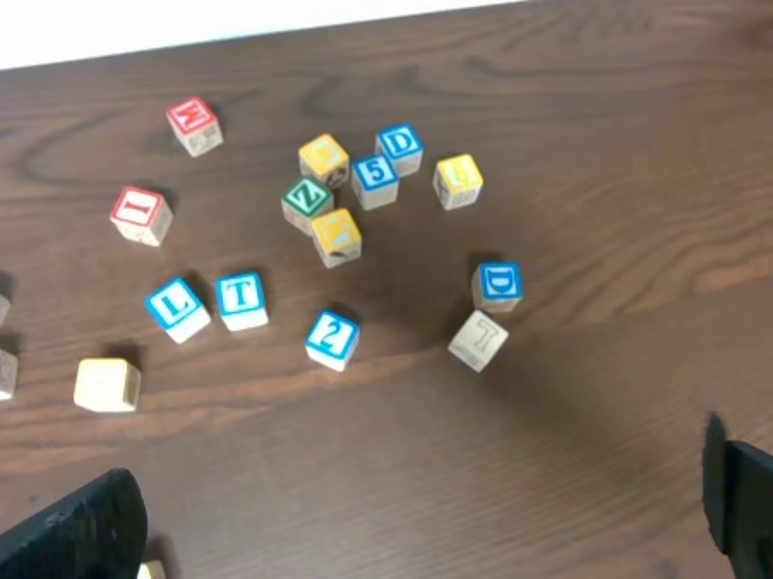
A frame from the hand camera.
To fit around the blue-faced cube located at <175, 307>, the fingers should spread 31 millimeters.
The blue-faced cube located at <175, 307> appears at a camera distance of 389 millimeters.
